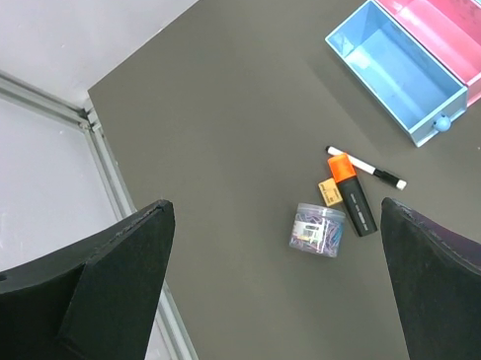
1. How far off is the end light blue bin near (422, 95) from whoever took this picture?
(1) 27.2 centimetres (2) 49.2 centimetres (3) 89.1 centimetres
(2) 49.2 centimetres
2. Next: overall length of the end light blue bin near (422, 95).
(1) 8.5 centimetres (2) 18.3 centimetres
(2) 18.3 centimetres
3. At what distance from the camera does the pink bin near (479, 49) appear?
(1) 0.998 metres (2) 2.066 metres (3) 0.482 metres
(3) 0.482 metres
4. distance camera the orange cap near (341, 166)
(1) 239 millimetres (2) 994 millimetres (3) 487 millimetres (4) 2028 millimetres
(3) 487 millimetres
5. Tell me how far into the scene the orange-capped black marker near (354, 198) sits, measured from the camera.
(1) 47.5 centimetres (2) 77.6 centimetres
(1) 47.5 centimetres
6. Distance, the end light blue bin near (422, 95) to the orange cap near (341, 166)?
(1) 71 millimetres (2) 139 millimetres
(2) 139 millimetres
